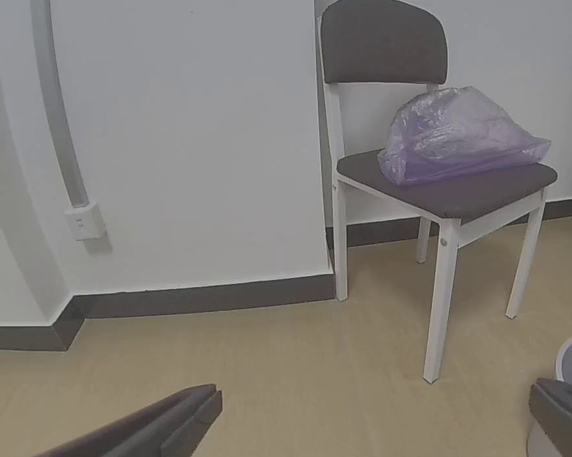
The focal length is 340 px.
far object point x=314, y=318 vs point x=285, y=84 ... Point x=314, y=318
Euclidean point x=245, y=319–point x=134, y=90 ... 64.8 cm
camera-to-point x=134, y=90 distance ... 74.6 cm
